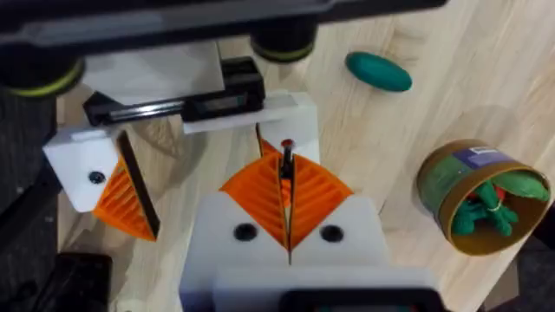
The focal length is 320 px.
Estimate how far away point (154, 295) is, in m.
0.497
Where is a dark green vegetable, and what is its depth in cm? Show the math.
Location: (379, 71)
Opposite edges: (345, 59), (412, 84)
Apparent size = √((412 - 345)² + (84 - 59)²) = 72 px
True size ≈ 8.9 cm
Depth = focal length · true size / apparent size = 320 · 8.9 / 72 = 39.6 cm
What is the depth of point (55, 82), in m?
0.075
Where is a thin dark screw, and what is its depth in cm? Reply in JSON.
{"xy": [286, 169], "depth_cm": 18.8}
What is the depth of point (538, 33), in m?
0.414
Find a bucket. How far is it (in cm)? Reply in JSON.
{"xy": [481, 195], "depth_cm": 41.4}
